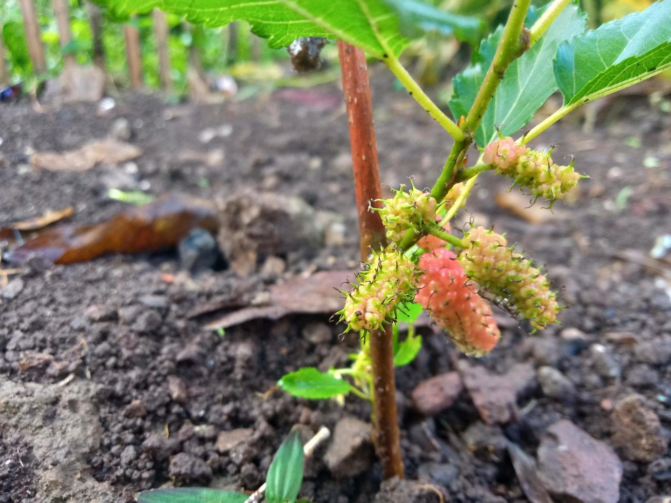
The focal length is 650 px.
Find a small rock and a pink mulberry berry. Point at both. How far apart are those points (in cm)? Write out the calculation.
Small rock: pixel (497, 390), depth ≈ 22.1 cm
Pink mulberry berry: pixel (456, 303), depth ≈ 15.3 cm
Difference across the image ≈ 4.4 cm
Depth difference = 22.1 - 15.3 = 6.8 cm
Total distance = sqrt(difference across the image^2 + depth difference^2) = sqrt(4.4^2 + 6.8^2) = 8.1 cm
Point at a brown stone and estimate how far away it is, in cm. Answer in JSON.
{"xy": [637, 430], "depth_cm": 20.4}
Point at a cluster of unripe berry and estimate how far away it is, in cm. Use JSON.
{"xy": [531, 169], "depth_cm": 13.2}
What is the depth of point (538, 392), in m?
0.230
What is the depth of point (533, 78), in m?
0.164
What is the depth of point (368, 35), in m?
0.133
